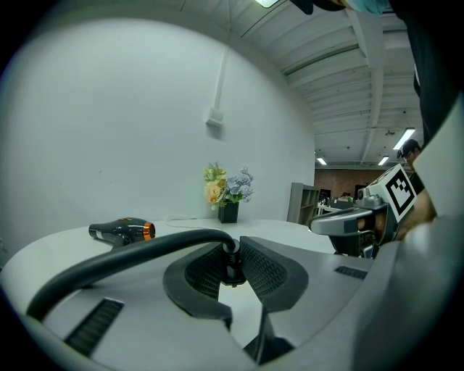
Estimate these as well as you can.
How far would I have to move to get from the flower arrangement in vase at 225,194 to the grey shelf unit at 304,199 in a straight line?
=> Between the flower arrangement in vase at 225,194 and the grey shelf unit at 304,199, the distance is 1.224 m.
